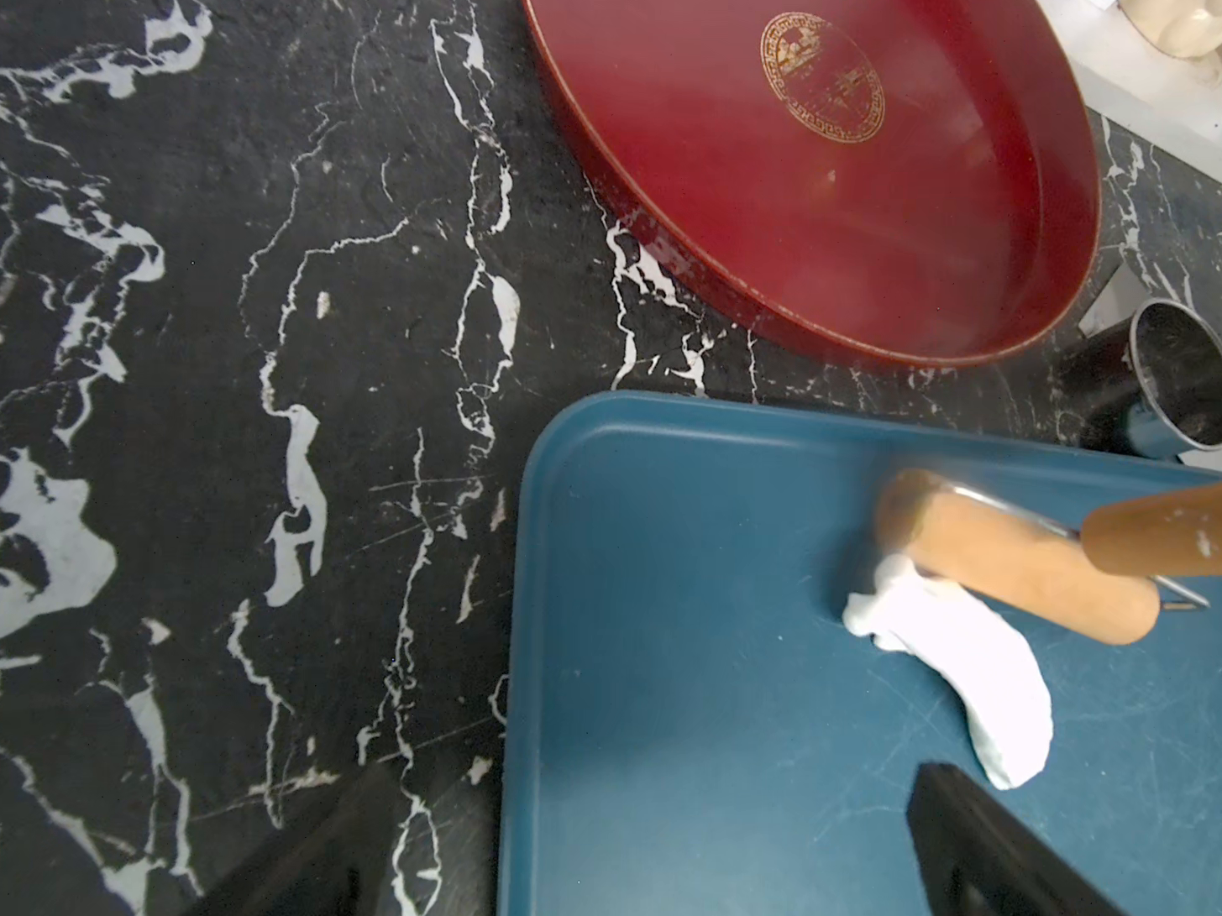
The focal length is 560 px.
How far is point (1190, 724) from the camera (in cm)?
24.3
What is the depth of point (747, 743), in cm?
17.8
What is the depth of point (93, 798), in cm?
12.7
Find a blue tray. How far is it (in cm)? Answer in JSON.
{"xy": [699, 856], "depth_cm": 16.5}
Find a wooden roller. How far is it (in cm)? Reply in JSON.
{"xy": [1010, 560], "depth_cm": 18.7}
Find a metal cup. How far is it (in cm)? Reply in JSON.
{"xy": [1178, 377], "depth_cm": 27.9}
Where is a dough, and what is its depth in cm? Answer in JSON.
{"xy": [957, 666], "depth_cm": 19.5}
